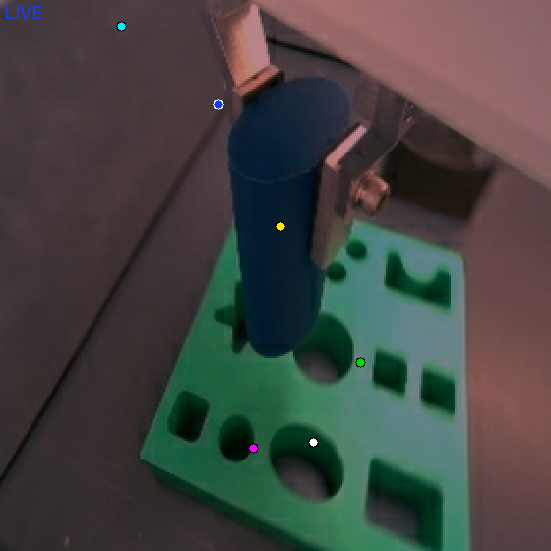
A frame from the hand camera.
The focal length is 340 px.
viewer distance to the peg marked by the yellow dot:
4.9 inches
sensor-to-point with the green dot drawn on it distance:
11.2 inches
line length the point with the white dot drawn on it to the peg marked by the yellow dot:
7.4 inches
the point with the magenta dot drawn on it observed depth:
9.8 inches
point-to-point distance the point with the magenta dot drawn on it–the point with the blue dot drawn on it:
16.9 inches
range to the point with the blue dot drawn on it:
21.3 inches
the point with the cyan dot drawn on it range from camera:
15.9 inches
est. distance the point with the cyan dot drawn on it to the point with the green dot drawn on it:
15.7 inches
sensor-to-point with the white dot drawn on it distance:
10.6 inches
